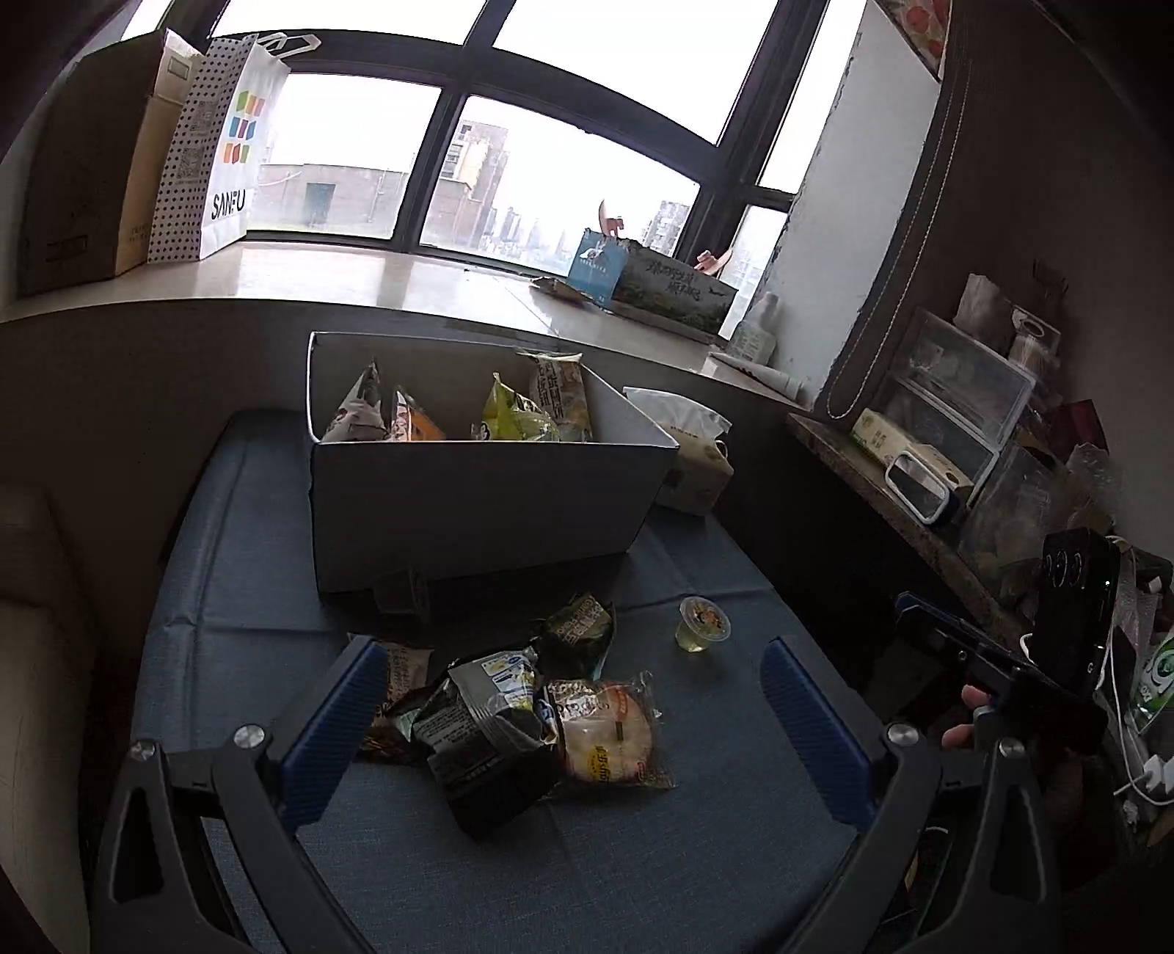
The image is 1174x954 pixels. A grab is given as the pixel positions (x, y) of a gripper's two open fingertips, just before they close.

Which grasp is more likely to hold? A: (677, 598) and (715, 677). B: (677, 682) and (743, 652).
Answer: A

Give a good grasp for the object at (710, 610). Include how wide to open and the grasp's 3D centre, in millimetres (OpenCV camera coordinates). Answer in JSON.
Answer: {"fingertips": [[661, 611], [724, 660]], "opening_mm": 69, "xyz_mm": [95, 106, 360]}

